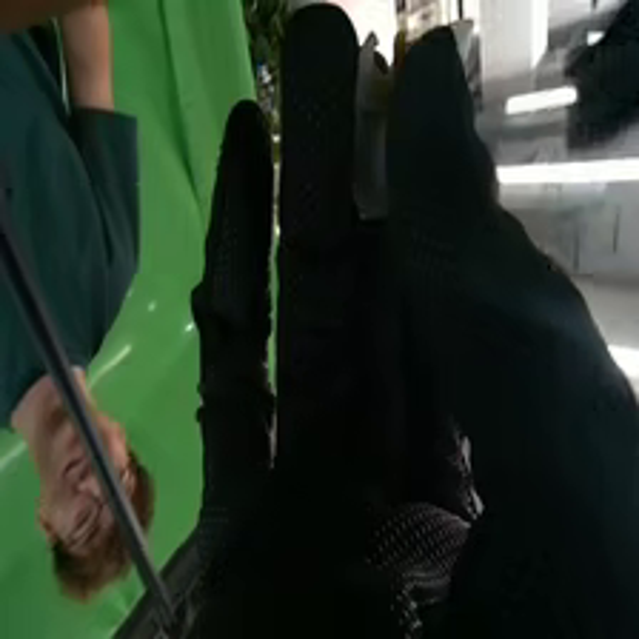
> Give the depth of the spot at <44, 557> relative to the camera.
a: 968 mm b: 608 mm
a
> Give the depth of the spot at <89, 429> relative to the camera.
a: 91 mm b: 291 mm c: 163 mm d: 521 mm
b
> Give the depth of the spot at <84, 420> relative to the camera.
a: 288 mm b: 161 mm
a
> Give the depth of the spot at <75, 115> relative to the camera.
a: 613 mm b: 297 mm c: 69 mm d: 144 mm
a
